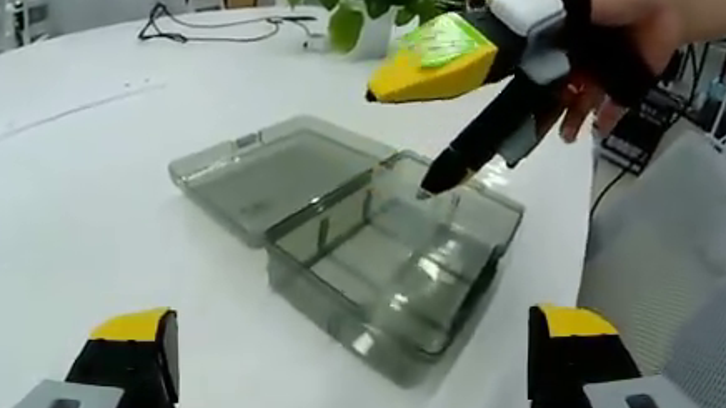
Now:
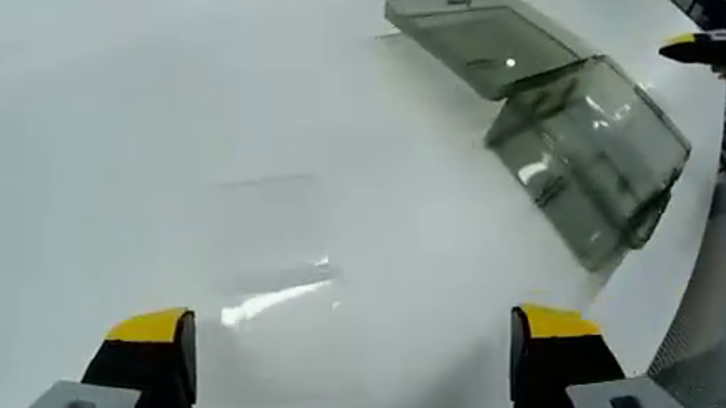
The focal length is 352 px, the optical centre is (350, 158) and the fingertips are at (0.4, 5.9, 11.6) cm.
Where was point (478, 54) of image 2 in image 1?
[253, 198]
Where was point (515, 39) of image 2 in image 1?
[310, 163]
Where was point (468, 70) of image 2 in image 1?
[238, 221]
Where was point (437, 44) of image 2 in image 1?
[206, 201]
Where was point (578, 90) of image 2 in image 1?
[381, 197]
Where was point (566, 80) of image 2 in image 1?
[361, 194]
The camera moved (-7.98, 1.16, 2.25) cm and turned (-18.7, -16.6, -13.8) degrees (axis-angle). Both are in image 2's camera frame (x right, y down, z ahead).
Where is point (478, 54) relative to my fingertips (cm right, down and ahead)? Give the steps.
Match in image 1: (253, 198)
Lens distortion: too large to triangulate
Depth ~ 22.8 cm
Right of the camera ~ 9.0 cm
Down from the camera ~ -7.3 cm
From the fingertips = (right, down, depth) - fingertips = (9.0, -7.3, 22.8) - (0.4, 5.9, 11.6) = (8.6, -13.2, 11.2) cm
Would the fingertips close on that exact spot? no
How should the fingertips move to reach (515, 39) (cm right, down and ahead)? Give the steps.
Match in image 1: (310, 163)
Lens distortion: too large to triangulate
Depth ~ 26.0 cm
Right of the camera ~ 13.8 cm
Down from the camera ~ -10.0 cm
From the fingertips = (right, down, depth) - fingertips = (13.8, -10.0, 26.0) - (0.4, 5.9, 11.6) = (13.4, -15.9, 14.4) cm
Would the fingertips close on that exact spot? no
